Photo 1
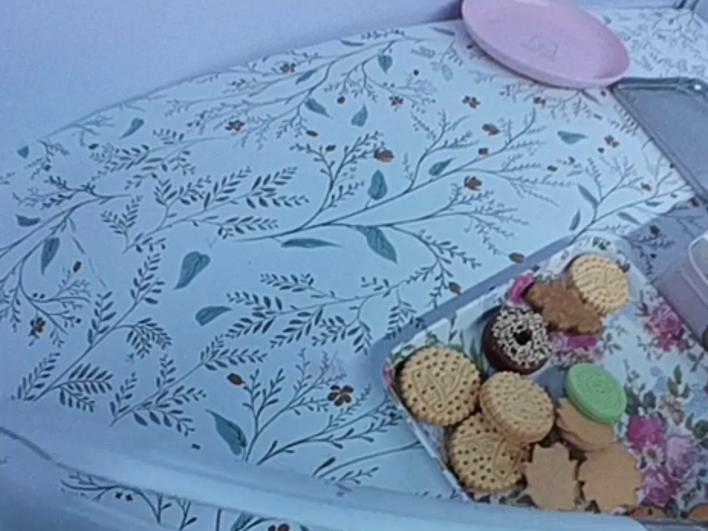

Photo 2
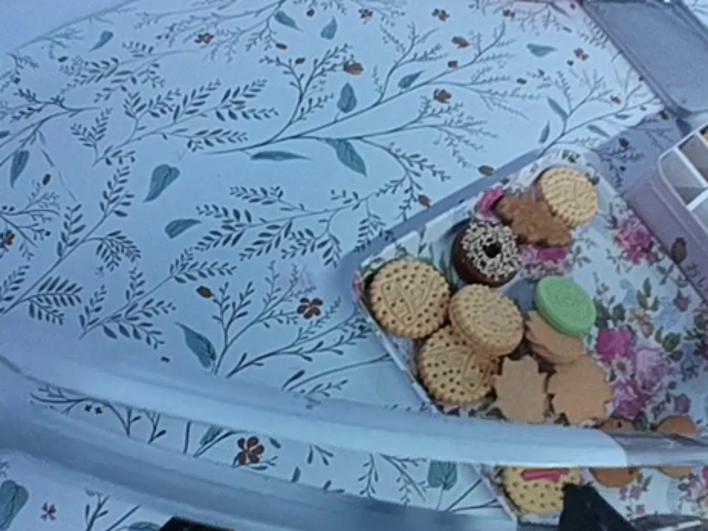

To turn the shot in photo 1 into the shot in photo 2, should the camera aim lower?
yes

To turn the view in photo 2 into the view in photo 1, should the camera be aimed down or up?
up

